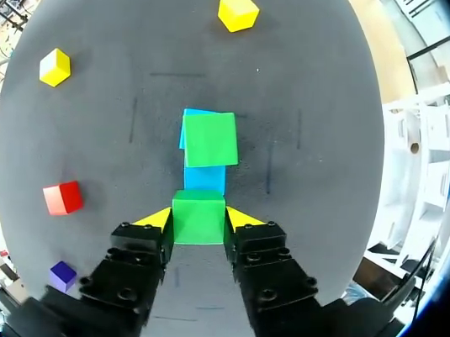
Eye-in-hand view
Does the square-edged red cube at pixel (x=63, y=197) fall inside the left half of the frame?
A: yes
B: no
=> A
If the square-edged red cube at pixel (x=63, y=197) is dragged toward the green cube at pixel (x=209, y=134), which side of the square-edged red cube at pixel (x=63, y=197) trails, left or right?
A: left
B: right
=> A
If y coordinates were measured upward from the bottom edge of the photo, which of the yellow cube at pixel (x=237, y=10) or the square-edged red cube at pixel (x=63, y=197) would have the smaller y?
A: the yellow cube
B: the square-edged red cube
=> B
